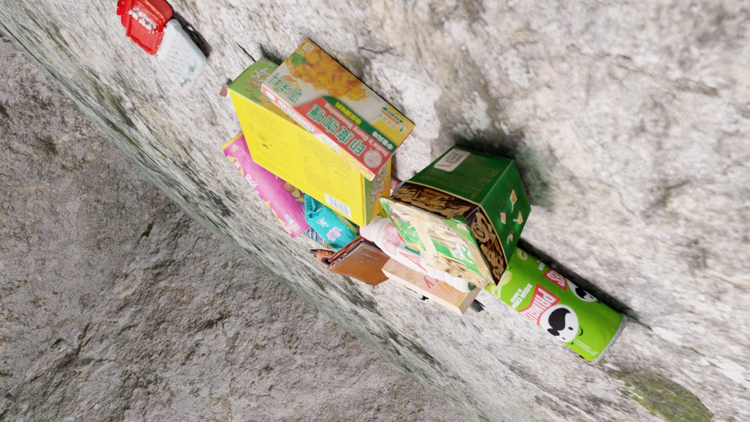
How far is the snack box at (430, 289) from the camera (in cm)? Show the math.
Opposite edges: (381, 268), (474, 300)
Real size across the view ≈ 15.1 cm
Size in the image = √((474 − 381)² + (300 − 268)²) = 98 px
Focal length ≈ 540 px
Depth = focal length × real size ÷ size in the image = 540 × 15.1 ÷ 98 = 83.2 cm
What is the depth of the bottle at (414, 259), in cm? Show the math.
Opposite edges: (371, 220), (468, 292)
Real size across the view ≈ 17.7 cm
Size in the image = √((468 − 371)² + (292 − 220)²) = 121 px
Depth = focal length × real size ÷ size in the image = 540 × 17.7 ÷ 121 = 79.0 cm
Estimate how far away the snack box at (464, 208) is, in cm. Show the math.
Opposite edges: (381, 198), (512, 253)
Real size across the view ≈ 14.7 cm
Size in the image = √((512 − 381)² + (253 − 198)²) = 142 px
Depth = focal length × real size ÷ size in the image = 540 × 14.7 ÷ 142 = 55.9 cm
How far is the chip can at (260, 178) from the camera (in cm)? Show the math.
Opposite edges: (234, 137), (308, 229)
Real size across the view ≈ 21.8 cm
Size in the image = √((308 − 234)² + (229 − 137)²) = 118 px
Depth = focal length × real size ÷ size in the image = 540 × 21.8 ÷ 118 = 99.8 cm
